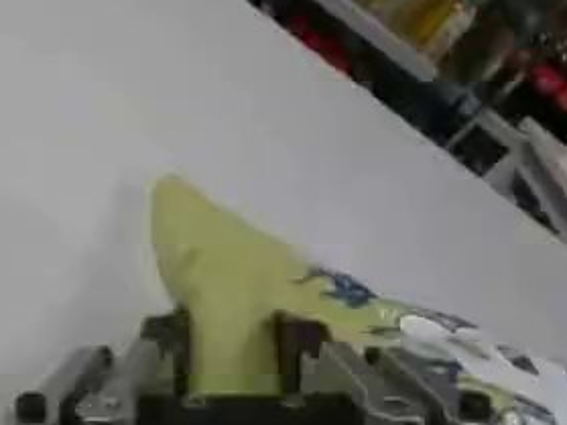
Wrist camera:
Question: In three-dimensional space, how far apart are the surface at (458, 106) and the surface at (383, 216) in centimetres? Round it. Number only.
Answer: 98

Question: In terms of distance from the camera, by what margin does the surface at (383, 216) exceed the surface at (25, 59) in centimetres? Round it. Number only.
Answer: 17

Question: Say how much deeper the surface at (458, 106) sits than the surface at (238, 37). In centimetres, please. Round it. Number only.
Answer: 88

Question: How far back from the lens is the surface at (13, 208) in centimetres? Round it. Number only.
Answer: 22

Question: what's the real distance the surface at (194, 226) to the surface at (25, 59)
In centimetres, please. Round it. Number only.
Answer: 11

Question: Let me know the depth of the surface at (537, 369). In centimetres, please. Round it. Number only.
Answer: 30

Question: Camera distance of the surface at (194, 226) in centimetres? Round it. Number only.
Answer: 28

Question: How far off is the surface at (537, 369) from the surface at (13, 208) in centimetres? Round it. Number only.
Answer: 22

